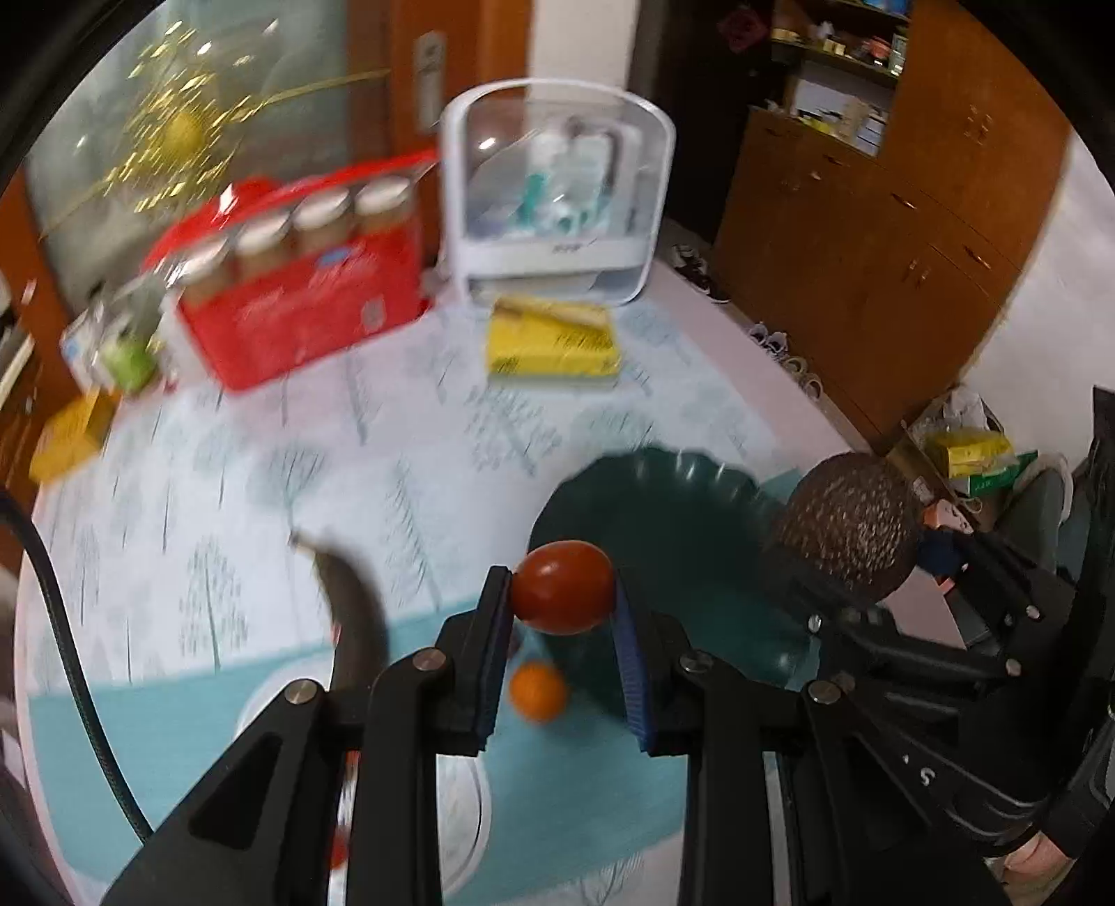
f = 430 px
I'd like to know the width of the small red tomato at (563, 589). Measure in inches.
1.1 inches
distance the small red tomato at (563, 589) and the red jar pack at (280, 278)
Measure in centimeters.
42.4 centimeters
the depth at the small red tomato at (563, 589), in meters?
0.105 meters
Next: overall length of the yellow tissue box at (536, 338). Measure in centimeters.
12.7 centimeters
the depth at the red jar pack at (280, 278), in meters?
0.334 meters
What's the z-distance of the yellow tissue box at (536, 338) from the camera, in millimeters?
405 millimeters
